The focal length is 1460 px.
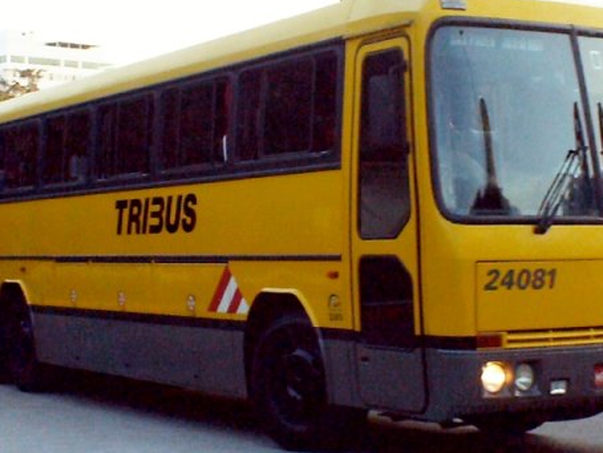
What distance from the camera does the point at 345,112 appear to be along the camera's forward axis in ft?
32.7

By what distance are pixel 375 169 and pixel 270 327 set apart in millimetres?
1772

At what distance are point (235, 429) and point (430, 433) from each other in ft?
5.27

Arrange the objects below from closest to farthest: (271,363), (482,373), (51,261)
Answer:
1. (482,373)
2. (271,363)
3. (51,261)

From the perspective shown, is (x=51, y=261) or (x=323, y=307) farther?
(x=51, y=261)

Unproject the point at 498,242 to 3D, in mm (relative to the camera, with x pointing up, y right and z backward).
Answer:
(-99, 1219, -9029)

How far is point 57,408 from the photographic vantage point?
552 inches

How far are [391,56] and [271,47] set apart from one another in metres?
1.67

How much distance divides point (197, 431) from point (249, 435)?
21.8 inches

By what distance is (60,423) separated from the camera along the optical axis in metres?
12.7

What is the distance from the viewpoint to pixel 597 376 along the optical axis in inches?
363

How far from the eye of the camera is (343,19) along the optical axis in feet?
33.3

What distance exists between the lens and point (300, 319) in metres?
10.4

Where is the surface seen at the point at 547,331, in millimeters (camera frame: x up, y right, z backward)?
(-657, 1543, -9160)

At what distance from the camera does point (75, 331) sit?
14.3 meters

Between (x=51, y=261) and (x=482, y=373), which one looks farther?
(x=51, y=261)

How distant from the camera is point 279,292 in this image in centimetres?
1066

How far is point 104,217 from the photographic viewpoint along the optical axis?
1362 cm

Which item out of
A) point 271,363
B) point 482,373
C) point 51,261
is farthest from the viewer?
point 51,261

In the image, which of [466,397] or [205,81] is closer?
[466,397]

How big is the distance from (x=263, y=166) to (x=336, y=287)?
1408 millimetres

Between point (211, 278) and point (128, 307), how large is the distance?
1.73 metres

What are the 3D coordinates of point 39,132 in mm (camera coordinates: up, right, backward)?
(1006, -2799, -15627)
